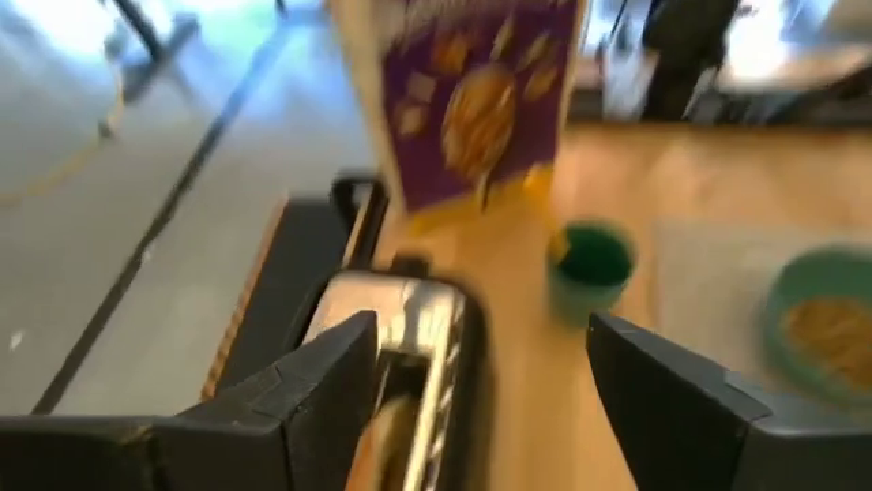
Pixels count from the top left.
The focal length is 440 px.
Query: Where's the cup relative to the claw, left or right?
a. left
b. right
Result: b. right
